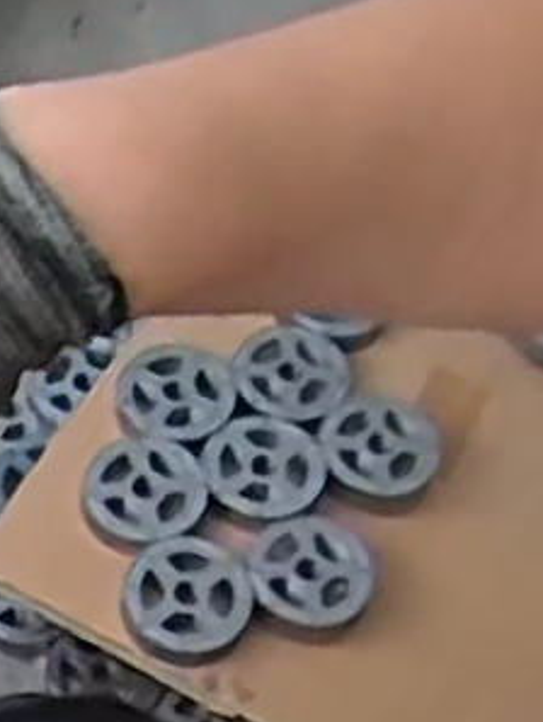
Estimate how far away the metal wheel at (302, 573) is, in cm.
100.4
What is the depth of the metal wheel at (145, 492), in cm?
103.5
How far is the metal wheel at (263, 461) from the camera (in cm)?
104.4
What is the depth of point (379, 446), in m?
1.038
